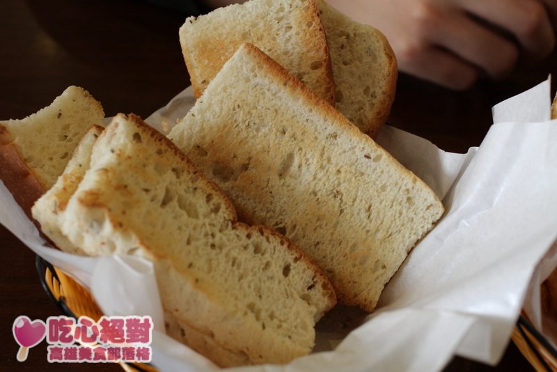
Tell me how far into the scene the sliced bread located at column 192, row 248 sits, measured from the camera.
32.8 centimeters
